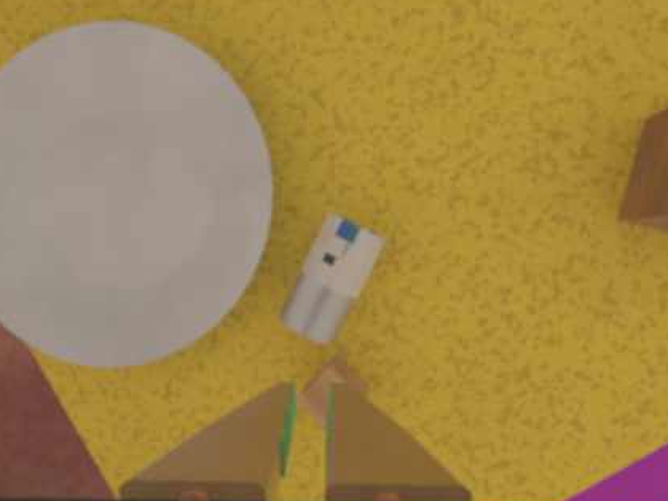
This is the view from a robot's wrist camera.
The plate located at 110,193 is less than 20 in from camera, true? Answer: yes
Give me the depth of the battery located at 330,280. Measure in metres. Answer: 0.245 m
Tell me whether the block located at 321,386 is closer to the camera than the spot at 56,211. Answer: yes
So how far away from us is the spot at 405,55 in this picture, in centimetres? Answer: 26.9 cm
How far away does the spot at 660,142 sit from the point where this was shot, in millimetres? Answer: 227 mm
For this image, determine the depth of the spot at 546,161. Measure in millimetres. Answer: 260 mm
